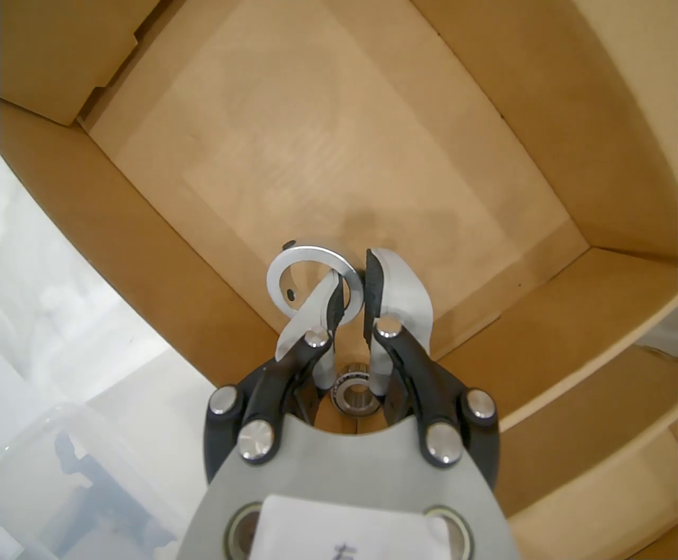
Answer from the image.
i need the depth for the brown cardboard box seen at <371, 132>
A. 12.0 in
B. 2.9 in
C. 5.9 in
C
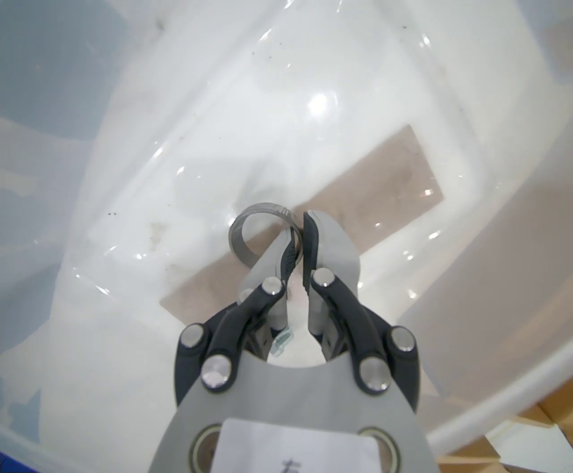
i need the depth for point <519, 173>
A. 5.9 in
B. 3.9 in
A
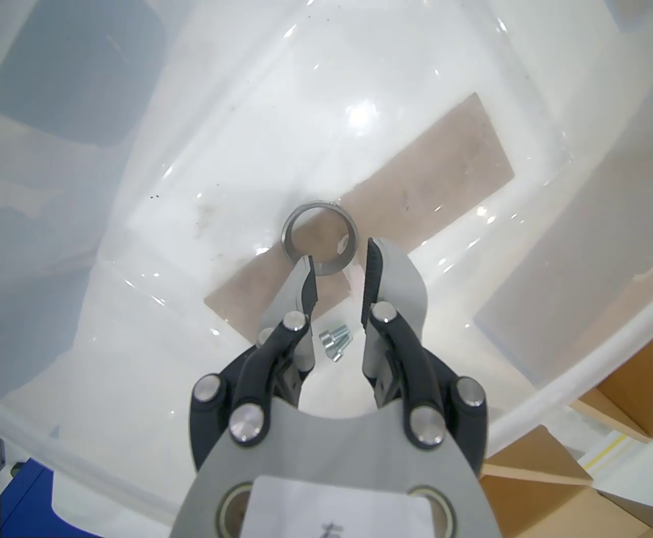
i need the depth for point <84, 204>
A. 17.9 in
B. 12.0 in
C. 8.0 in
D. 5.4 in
D
